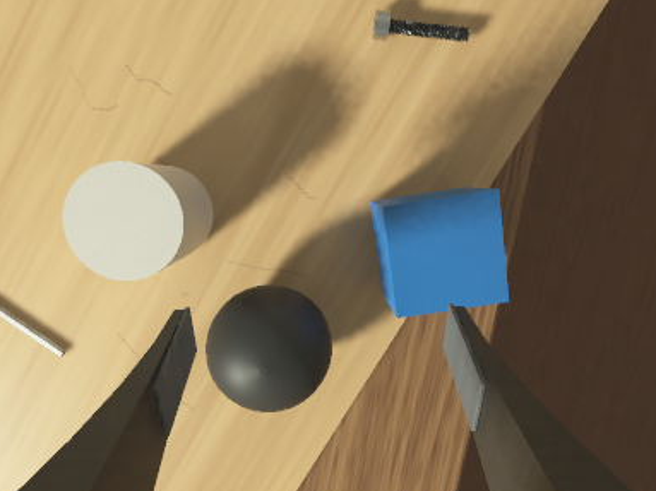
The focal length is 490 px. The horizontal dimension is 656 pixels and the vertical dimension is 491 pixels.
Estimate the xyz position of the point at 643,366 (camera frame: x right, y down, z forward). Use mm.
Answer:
(674, 260, 1040)

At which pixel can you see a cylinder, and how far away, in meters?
[136,218], 0.141 meters

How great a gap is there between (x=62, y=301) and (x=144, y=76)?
0.294ft

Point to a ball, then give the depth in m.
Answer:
(269, 348), 0.145 m

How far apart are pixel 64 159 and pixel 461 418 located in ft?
0.596

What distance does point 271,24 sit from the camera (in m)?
0.173

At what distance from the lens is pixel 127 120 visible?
0.176m

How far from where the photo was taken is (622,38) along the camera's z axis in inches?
37.47

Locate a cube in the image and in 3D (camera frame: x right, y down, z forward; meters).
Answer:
(441,250), at (0.035, 0.002, 0.149)

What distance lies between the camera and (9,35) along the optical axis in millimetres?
172

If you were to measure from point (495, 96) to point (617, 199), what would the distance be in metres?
0.969

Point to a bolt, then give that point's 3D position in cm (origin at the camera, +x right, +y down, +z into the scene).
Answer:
(415, 29), at (3.0, -7.3, 16.8)

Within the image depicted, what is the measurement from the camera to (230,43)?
0.174 m

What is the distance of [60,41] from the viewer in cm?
17.3

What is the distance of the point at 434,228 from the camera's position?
0.148 m

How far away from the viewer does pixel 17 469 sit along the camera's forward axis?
19.3 centimetres

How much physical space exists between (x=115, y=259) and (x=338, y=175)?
82 millimetres

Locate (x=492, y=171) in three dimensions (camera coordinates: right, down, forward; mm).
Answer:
(61, -27, 181)
